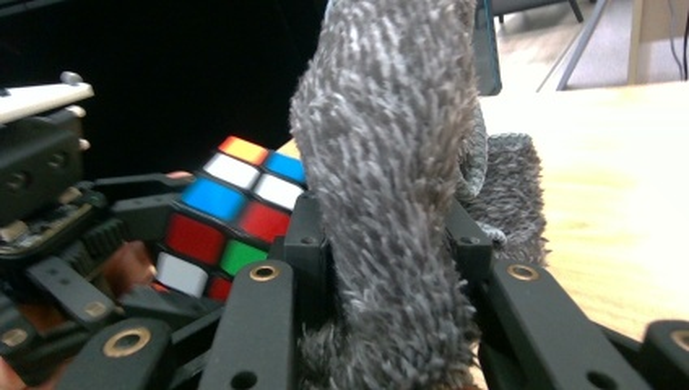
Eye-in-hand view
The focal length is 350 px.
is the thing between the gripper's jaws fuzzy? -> yes, it's fuzzy
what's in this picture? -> a black gripper is holding something grey and fuzzy, with a colourful puzzle cube off to the left and a light wooden surface behind.
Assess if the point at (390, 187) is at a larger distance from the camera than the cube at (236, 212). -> no
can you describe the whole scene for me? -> a grey, furry item is held up between two black gripper fingers, blocking much of the view. to the left there's a puzzle cube with coloured tiles next to more black mechanical parts. a pale wooden surface is on the right, and the background at the upper left is very dark.
